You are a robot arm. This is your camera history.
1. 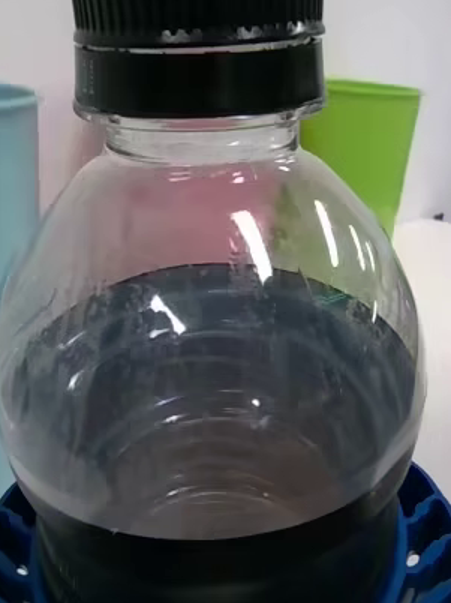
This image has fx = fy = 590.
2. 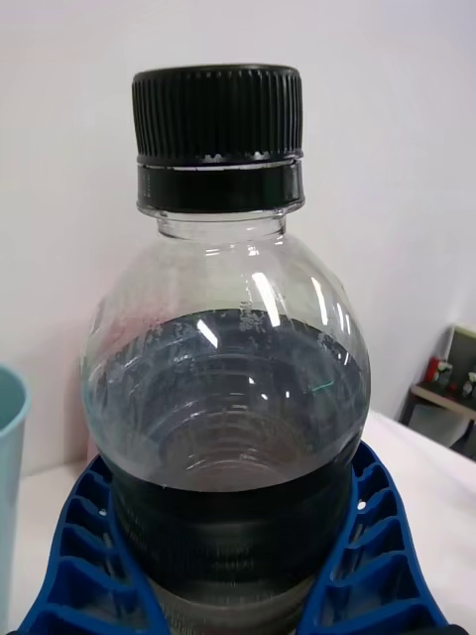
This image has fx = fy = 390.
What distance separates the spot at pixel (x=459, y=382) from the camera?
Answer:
59.6 inches
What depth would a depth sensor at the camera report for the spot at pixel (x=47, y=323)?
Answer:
18.1 inches
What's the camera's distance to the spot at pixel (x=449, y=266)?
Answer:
52.0 inches
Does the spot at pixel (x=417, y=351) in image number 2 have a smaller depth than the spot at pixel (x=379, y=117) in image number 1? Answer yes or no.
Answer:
no
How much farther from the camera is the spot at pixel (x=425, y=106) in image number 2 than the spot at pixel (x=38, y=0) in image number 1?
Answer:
14.7 inches
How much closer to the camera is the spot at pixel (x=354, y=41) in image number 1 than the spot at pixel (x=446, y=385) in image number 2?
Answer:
32.2 inches
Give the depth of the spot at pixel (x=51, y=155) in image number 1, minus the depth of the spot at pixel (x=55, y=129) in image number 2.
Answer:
5.2 inches
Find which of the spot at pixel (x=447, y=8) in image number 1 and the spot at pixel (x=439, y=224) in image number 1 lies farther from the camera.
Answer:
the spot at pixel (x=439, y=224) in image number 1
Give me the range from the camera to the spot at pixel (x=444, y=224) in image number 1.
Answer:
38.3 inches
